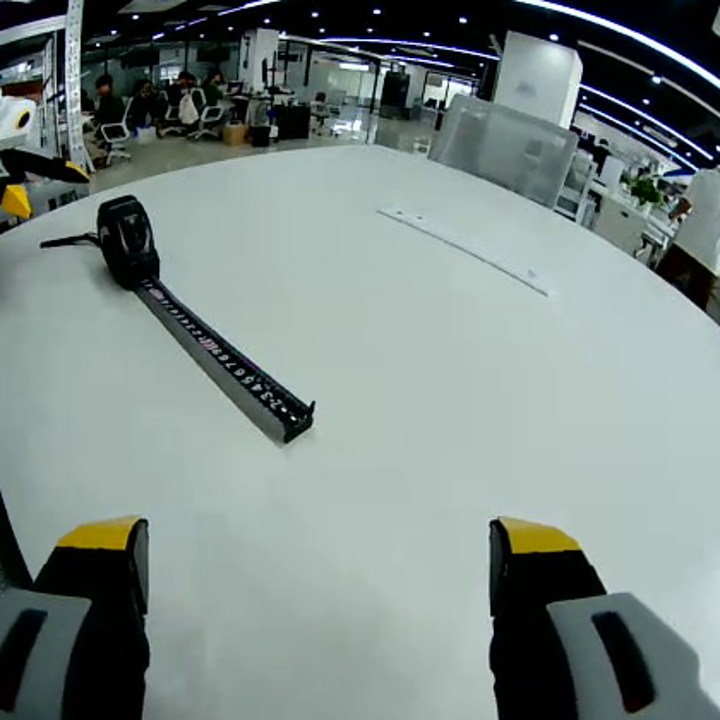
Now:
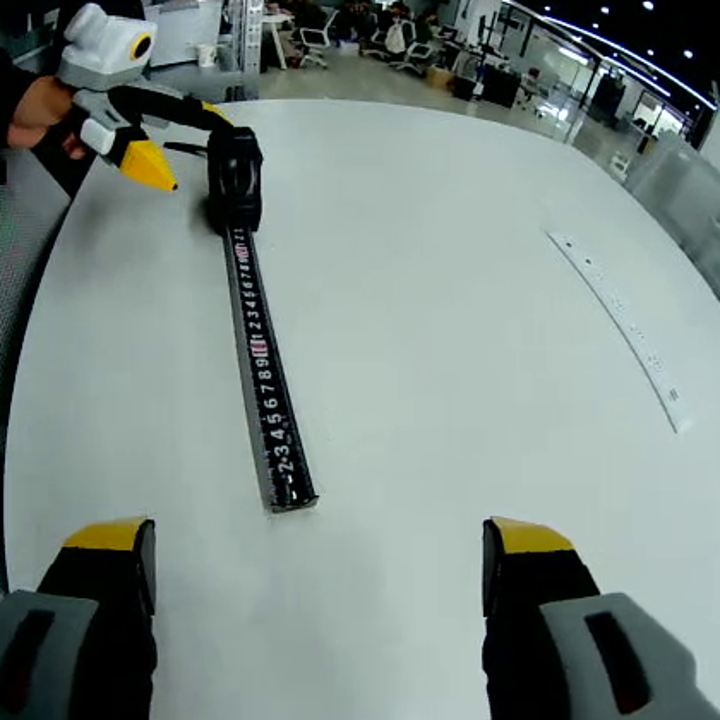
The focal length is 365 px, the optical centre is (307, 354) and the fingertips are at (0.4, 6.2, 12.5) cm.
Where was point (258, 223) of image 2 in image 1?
[158, 272]
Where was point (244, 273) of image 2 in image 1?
[167, 305]
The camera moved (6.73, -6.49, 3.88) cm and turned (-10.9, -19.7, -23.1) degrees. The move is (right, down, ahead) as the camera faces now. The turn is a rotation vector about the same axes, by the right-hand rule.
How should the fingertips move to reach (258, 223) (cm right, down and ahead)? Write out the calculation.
In image 1: (158, 272)
Lens distortion: too large to triangulate
Estimated depth ≈ 30.7 cm
Right of the camera ≈ -4.4 cm
Down from the camera ≈ -11.7 cm
Offset = (right, down, depth) - fingertips = (-4.4, -11.7, 30.7) - (0.4, 6.2, 12.5) = (-4.8, -17.9, 18.2) cm
Between the fingers? no
